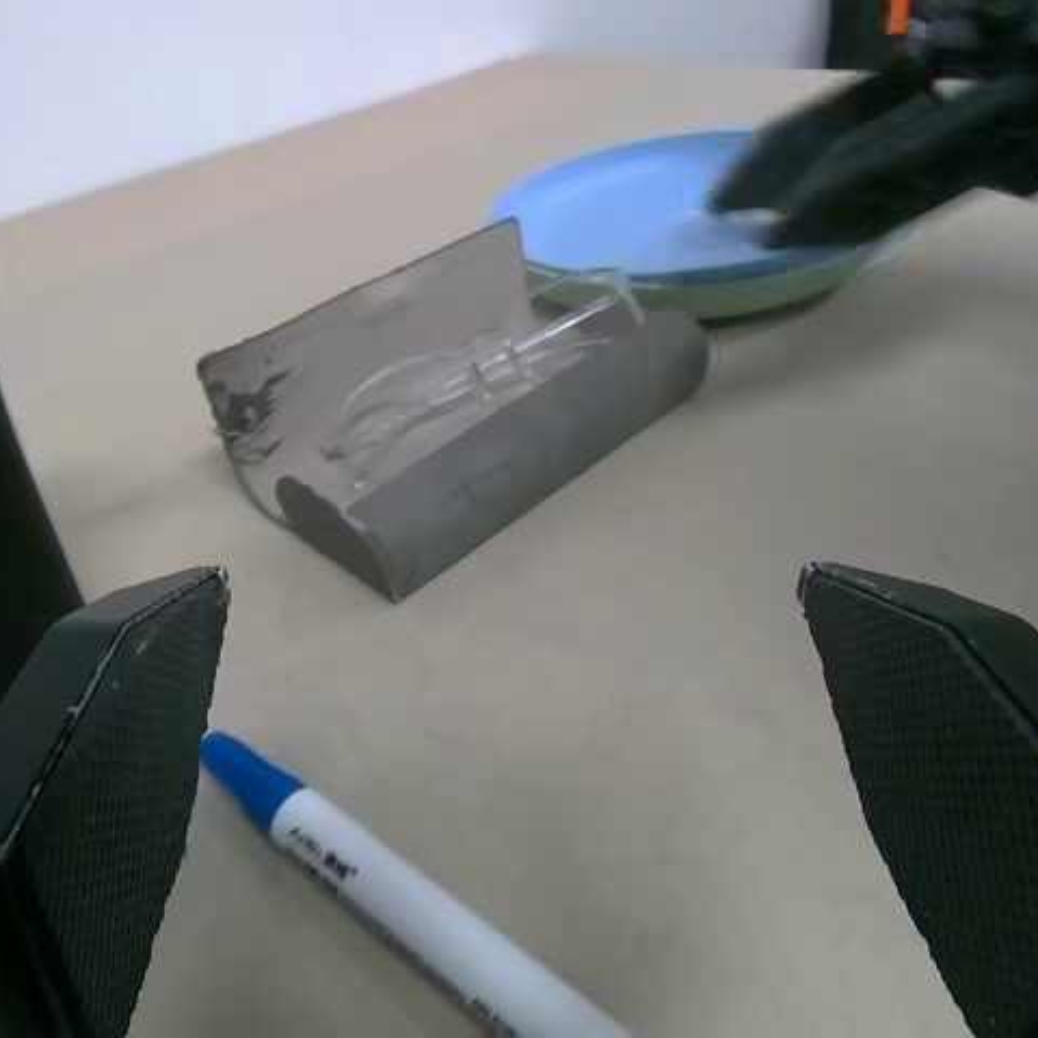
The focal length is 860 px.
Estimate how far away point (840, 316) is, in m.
0.342
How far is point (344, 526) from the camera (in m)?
0.243
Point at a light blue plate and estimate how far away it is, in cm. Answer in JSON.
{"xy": [582, 225], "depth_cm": 44.5}
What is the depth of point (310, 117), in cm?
81.3
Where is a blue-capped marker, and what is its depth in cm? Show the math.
Pixel: (481, 972)
Edges: (379, 934), (423, 876)
Size in pixels = sqrt((423 - 379)**2 + (934 - 876)**2) = 73 px
Real size ~ 1.3 cm
Depth = focal length * real size / size in pixels = 860 * 1.3 / 73 = 15.3 cm
